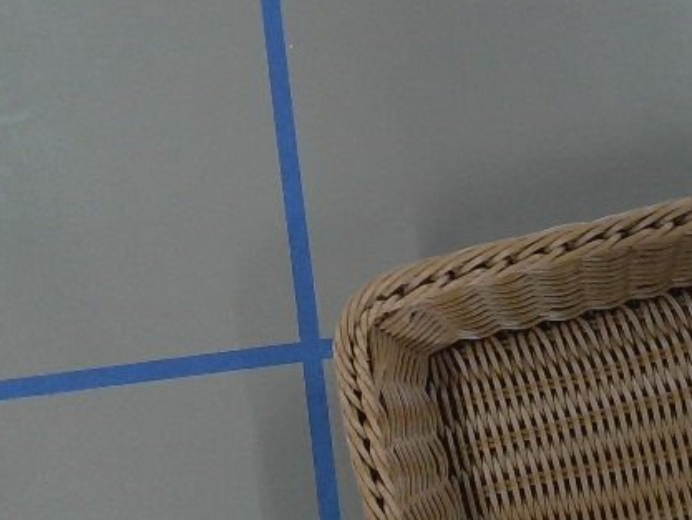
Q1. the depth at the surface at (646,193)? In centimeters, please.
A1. 37.8 cm.

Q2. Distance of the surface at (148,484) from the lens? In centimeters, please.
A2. 38.0 cm.

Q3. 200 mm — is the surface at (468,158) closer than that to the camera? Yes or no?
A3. No.

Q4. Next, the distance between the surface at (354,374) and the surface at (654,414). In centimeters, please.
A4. 14.4 cm.

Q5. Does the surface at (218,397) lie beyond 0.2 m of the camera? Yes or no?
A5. Yes.

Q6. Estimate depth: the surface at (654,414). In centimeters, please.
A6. 34.6 cm.

